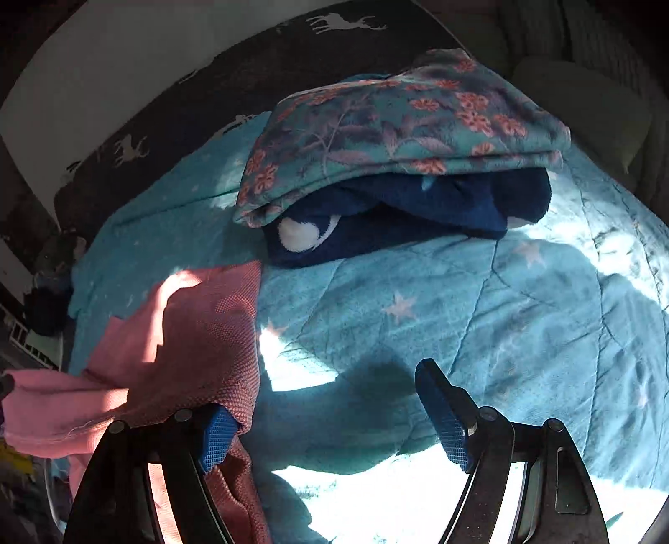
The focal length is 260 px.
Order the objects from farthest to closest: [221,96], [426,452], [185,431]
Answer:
[221,96] > [426,452] > [185,431]

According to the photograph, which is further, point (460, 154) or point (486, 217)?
point (486, 217)

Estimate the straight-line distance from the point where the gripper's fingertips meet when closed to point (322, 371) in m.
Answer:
0.030

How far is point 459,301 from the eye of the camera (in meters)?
0.153

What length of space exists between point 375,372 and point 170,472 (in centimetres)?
12.1

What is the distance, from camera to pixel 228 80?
62.9cm

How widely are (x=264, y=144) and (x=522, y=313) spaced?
0.207 meters

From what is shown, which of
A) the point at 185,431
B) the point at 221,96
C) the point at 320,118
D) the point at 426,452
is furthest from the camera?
the point at 221,96

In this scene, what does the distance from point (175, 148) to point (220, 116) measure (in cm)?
19.5

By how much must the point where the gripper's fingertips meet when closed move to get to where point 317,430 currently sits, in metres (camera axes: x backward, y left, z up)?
(-0.004, 0.012, -0.044)

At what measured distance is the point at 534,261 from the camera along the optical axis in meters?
0.153

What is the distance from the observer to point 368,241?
0.185 m

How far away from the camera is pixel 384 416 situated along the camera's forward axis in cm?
12.8

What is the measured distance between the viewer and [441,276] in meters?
0.164

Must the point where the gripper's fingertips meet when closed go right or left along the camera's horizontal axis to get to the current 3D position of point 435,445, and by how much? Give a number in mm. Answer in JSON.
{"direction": "right", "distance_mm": 50}

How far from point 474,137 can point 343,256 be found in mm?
125

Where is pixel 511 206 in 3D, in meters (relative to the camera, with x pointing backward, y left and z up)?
(-0.146, -0.126, 0.060)

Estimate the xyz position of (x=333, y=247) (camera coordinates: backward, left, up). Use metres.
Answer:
(-0.186, 0.002, 0.032)

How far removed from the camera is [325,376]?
152mm

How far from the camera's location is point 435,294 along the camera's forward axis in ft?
0.523

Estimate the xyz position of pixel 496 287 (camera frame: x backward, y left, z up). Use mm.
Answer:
(-151, -109, 2)

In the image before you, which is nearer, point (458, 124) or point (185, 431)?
point (185, 431)

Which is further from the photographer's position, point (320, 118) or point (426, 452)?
point (320, 118)

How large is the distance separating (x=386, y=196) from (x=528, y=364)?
5.24 inches

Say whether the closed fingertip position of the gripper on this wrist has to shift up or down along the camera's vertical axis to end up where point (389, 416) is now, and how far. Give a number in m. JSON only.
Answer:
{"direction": "down", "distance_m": 0.032}

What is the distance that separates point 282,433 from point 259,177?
0.158 m

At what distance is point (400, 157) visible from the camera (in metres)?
0.121
